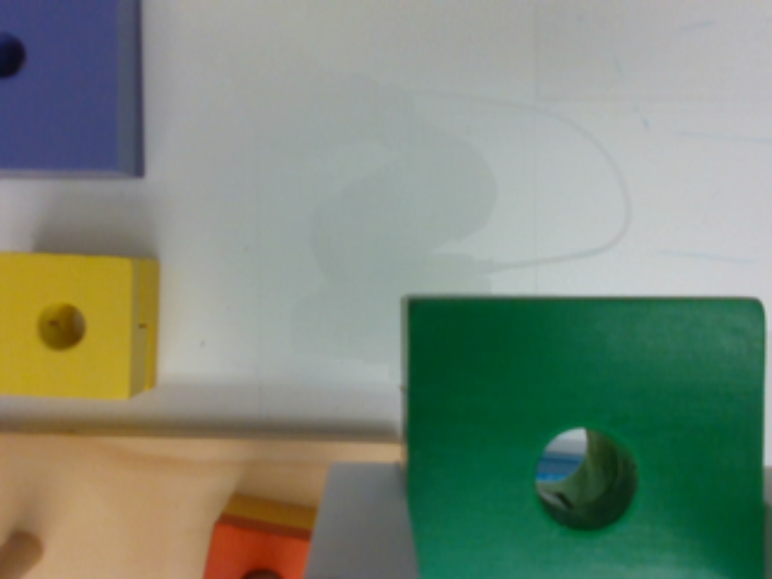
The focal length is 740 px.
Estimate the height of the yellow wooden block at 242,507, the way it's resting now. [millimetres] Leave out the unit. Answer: 42
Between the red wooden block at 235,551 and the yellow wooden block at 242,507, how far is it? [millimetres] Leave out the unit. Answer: 21
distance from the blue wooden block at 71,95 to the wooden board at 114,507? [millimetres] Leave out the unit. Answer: 150
